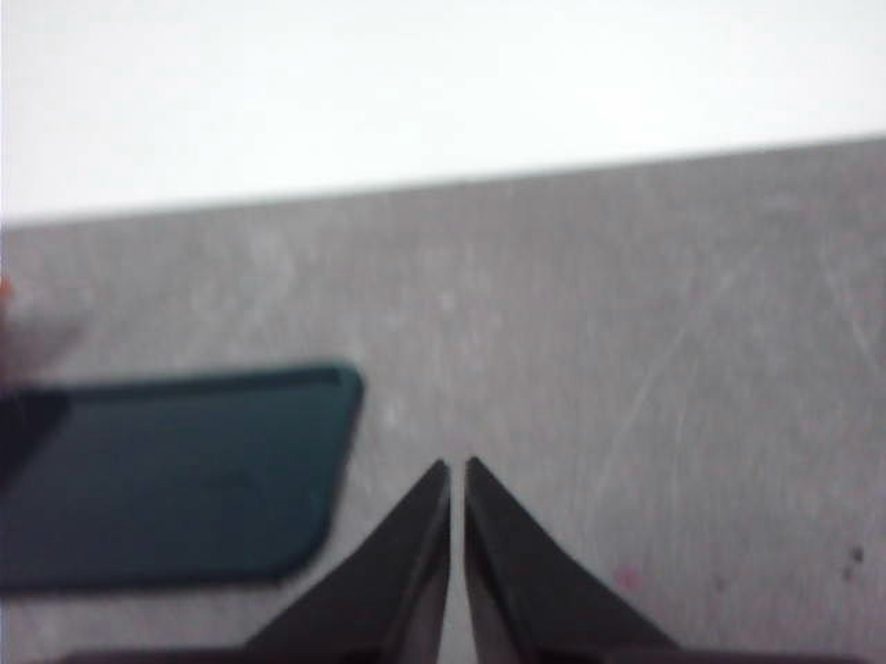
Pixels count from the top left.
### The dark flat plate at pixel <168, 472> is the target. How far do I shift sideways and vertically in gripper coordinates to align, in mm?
162 millimeters left and 132 millimeters down.

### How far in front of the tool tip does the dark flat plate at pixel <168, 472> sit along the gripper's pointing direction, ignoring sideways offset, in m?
0.198 meters.

